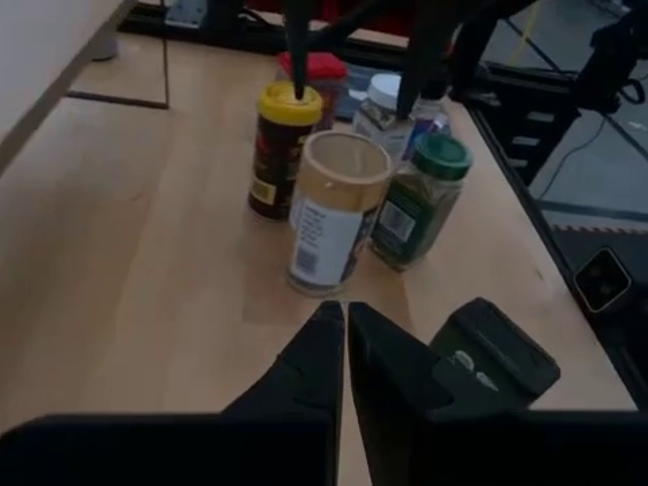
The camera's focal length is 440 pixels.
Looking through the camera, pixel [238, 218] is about 38.1cm away.
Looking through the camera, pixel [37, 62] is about 22.1cm away.
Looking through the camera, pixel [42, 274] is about 29.9cm away.
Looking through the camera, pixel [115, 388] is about 25.5cm away.
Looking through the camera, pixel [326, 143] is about 29.0cm away.
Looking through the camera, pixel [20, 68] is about 21.4cm away.
